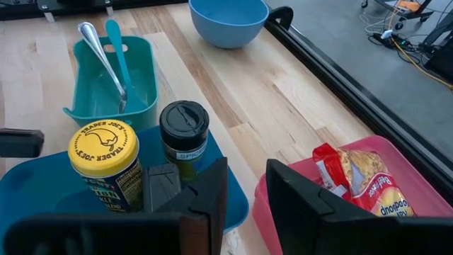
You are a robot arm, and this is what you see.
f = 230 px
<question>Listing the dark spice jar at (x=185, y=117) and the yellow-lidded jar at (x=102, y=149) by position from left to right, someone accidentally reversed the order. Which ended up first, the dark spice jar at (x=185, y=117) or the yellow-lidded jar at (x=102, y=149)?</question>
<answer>The dark spice jar.</answer>
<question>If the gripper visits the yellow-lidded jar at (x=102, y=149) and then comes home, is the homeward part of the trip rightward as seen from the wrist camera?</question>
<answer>Yes.</answer>
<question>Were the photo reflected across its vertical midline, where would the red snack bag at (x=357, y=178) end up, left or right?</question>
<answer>Left.</answer>
